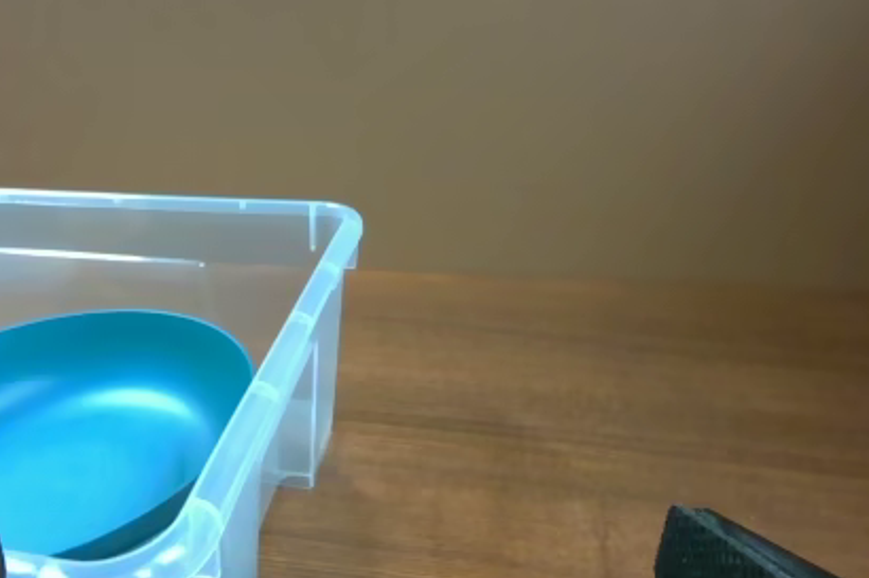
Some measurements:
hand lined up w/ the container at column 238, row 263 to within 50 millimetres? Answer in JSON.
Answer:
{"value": false}
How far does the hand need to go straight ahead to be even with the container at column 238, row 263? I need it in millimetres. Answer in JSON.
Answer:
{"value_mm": 305}
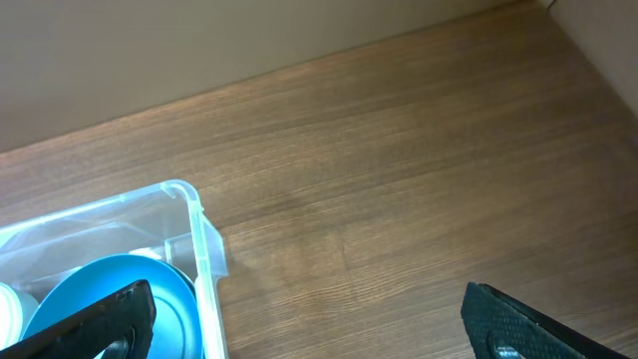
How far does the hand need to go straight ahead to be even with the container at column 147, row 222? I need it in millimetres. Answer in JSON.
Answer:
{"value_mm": 242}
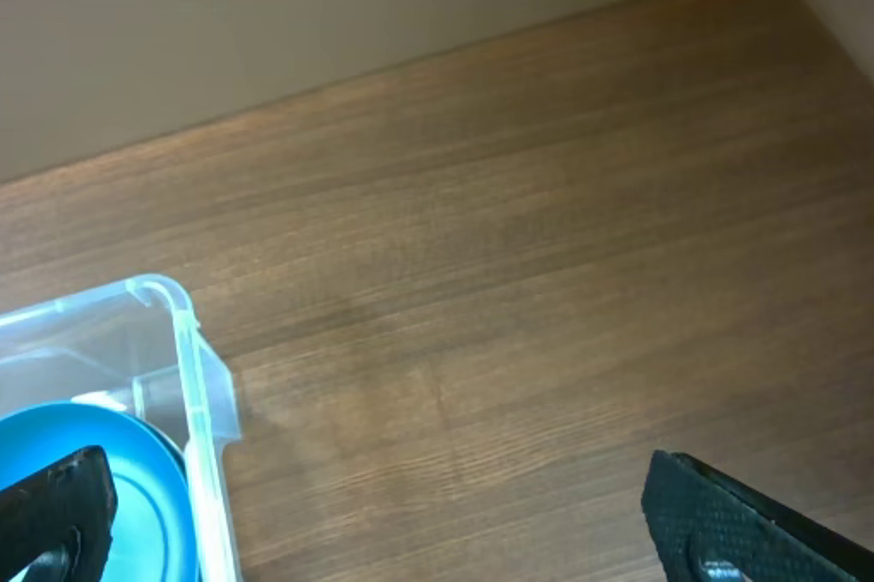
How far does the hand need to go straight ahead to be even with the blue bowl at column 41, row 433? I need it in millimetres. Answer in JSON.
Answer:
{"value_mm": 219}
